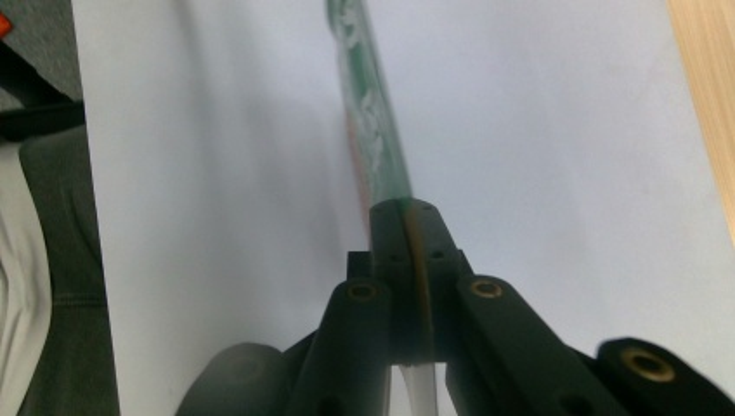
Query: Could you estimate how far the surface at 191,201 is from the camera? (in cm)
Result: 28.9
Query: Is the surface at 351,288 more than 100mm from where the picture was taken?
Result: nope
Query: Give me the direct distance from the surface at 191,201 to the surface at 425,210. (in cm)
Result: 23.2
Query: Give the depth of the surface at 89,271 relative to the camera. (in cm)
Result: 39.3
